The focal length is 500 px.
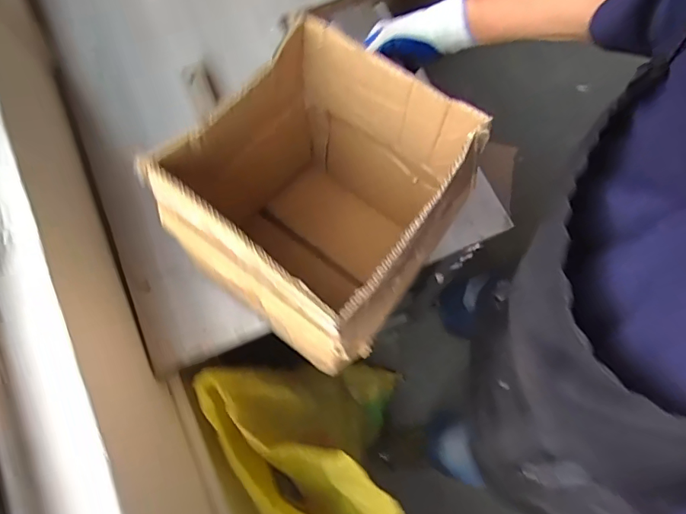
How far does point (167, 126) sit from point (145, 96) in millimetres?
96

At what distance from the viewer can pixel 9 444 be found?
1.591ft

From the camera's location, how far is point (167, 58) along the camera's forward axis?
115.7cm

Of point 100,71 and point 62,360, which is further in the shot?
point 100,71

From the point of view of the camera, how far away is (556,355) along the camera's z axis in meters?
0.323

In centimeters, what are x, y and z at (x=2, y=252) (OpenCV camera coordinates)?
(-39.4, -0.5, 55.7)

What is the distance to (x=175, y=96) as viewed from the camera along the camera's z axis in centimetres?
124.5

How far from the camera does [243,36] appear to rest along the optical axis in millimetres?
1213

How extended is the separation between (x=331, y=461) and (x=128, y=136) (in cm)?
91.6

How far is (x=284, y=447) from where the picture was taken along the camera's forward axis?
0.810m

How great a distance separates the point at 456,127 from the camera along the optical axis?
0.529m

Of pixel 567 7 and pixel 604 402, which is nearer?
pixel 604 402

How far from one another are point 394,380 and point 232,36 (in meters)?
0.975

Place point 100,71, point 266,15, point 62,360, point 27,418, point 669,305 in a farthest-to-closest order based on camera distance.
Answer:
point 266,15 > point 100,71 > point 62,360 > point 27,418 > point 669,305

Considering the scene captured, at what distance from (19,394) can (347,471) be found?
49.8cm

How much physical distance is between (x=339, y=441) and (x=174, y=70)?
100.4 cm

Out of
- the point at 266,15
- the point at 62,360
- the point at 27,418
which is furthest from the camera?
the point at 266,15

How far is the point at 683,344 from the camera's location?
0.762ft

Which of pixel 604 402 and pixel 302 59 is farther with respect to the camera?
pixel 302 59

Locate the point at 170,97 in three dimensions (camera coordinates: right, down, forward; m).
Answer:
(-0.430, -0.395, 1.226)

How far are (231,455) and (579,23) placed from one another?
2.308 feet

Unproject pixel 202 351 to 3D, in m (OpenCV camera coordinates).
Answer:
(-0.210, 0.142, 0.726)

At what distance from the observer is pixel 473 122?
51.0 centimetres
